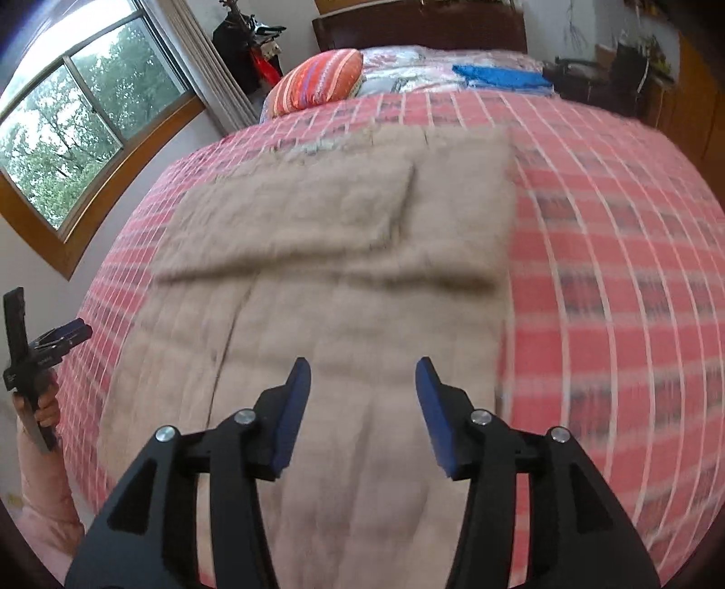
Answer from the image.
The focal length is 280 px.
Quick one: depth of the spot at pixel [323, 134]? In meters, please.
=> 0.420 meters
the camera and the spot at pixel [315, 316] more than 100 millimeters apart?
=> yes
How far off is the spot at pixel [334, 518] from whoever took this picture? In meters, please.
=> 0.155 meters
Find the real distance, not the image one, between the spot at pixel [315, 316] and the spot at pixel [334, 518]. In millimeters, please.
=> 163 millimeters
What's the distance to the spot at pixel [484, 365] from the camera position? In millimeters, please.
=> 182 millimeters
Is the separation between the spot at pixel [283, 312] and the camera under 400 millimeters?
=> yes
